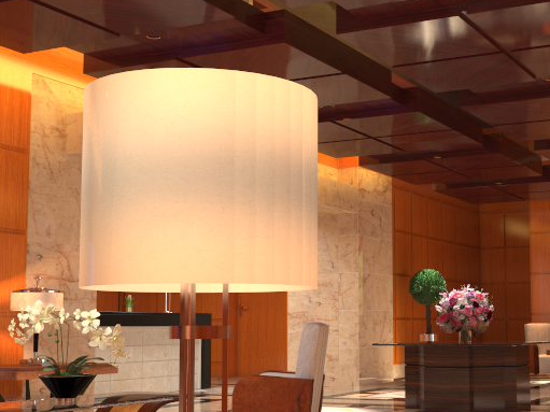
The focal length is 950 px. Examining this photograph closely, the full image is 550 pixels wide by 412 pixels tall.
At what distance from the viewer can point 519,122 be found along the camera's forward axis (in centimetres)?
1086

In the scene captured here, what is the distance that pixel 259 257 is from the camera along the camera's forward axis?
125 centimetres

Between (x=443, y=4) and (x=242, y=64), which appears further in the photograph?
(x=242, y=64)

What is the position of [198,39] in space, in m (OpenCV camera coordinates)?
(-0.64, -1.42, 8.26)

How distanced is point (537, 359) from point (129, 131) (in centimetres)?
1677

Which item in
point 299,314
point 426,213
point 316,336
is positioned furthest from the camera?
point 426,213

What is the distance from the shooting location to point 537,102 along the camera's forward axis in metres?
9.90

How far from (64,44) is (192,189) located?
285 inches

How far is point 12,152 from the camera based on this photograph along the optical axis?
9.51 meters

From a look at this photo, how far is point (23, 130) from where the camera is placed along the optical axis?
9.65m

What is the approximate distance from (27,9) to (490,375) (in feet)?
19.7

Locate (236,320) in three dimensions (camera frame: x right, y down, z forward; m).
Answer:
(-0.72, 2.16, 18.12)

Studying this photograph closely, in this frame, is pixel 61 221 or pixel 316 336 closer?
pixel 316 336

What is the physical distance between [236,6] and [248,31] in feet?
1.09

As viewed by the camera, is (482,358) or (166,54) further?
(482,358)

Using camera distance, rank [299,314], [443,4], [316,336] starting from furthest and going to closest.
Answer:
[299,314] > [443,4] > [316,336]

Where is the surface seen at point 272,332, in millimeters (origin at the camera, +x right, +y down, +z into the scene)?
(-33, 2358, 17750)

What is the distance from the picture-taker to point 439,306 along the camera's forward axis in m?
10.7

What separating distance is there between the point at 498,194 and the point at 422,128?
6027mm

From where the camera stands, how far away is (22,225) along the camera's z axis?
9.56m

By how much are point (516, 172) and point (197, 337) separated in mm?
13683

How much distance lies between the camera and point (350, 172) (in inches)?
605

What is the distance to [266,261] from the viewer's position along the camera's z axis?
4.10ft
